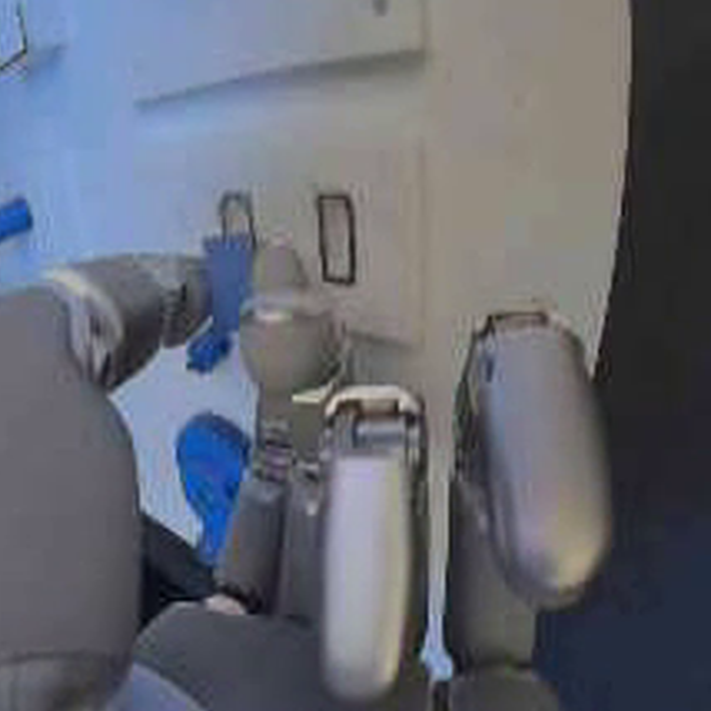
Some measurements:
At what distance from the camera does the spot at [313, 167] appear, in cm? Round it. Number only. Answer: 13
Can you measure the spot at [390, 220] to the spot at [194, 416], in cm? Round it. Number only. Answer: 13
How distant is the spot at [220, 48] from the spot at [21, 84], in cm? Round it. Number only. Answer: 14
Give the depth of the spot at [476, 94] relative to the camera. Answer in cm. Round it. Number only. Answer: 11
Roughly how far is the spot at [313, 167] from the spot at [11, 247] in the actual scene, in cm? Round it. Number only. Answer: 23
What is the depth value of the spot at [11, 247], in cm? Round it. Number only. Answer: 23
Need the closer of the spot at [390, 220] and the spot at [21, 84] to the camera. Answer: spot at [390, 220]
